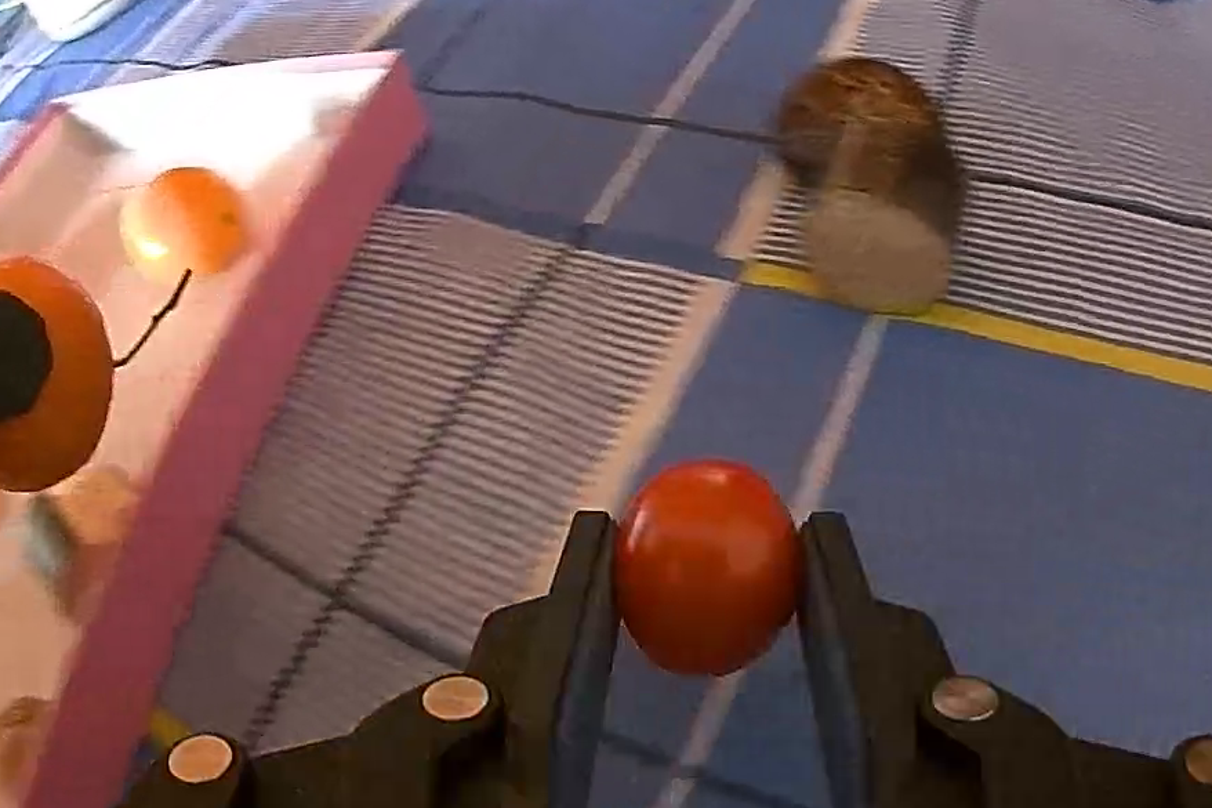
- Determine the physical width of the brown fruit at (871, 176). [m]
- 0.034 meters
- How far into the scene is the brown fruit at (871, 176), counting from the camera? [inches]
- 6.6 inches
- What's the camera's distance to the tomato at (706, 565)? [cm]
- 10.6 centimeters
